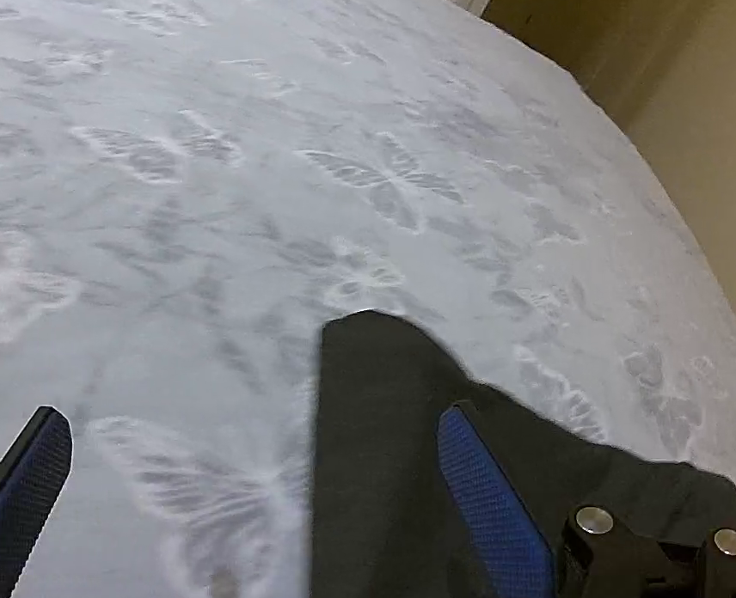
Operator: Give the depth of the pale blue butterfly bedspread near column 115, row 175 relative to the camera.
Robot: About 0.296 meters
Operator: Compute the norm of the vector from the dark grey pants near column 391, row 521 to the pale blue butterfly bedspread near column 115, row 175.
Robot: About 0.252 meters
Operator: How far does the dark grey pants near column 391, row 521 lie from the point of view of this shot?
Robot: About 0.225 meters
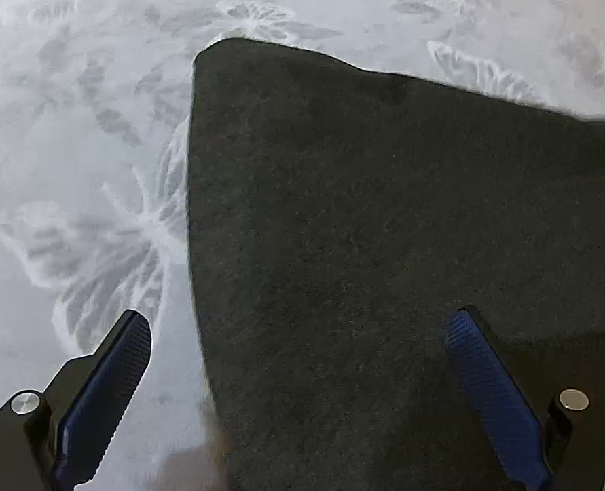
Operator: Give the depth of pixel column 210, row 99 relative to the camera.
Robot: About 0.188 meters
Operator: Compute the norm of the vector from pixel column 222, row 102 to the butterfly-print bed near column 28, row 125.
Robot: About 0.107 meters
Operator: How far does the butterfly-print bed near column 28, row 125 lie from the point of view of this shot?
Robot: About 0.180 meters
